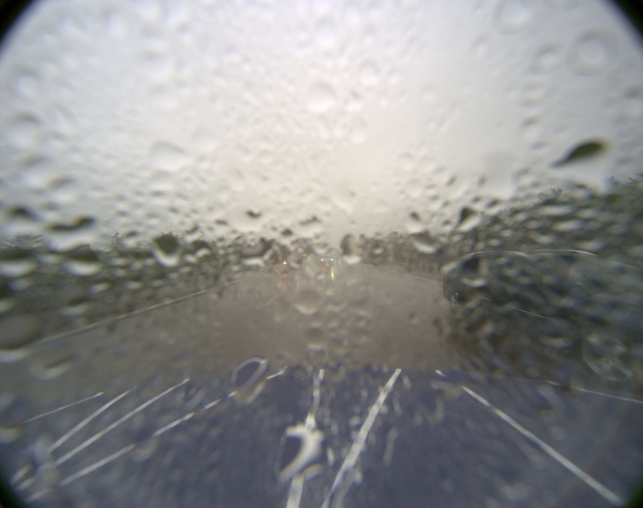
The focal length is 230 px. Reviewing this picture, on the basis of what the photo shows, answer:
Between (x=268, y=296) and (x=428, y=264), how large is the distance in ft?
43.3

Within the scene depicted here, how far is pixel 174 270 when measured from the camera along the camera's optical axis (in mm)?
14499

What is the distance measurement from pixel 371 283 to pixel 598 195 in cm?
3391

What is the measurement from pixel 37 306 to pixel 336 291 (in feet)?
33.6

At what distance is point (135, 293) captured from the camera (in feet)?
36.5

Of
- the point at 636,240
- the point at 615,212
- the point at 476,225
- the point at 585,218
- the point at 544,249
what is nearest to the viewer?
the point at 636,240

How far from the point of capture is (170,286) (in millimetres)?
13543

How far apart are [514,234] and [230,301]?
40582mm

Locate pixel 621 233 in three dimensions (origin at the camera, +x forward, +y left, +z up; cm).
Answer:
(2125, -2815, 219)

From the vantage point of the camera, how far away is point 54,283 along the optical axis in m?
8.13

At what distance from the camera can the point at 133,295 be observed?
36.0ft

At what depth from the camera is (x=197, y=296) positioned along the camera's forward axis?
1002 centimetres

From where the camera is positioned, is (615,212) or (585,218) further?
(585,218)

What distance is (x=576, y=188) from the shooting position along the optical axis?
2912cm

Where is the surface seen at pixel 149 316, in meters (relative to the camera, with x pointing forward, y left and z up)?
(6.81, 5.24, -1.82)

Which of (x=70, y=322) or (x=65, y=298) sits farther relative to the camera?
(x=65, y=298)

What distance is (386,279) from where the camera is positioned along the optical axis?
1236cm

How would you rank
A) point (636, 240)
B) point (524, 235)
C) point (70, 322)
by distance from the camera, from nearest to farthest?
1. point (70, 322)
2. point (636, 240)
3. point (524, 235)

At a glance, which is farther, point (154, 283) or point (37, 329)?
point (154, 283)

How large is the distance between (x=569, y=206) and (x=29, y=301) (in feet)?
151

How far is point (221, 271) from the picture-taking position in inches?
810

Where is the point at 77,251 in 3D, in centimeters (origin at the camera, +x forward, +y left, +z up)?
(1733, 1881, 42)

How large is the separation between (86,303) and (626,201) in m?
41.4
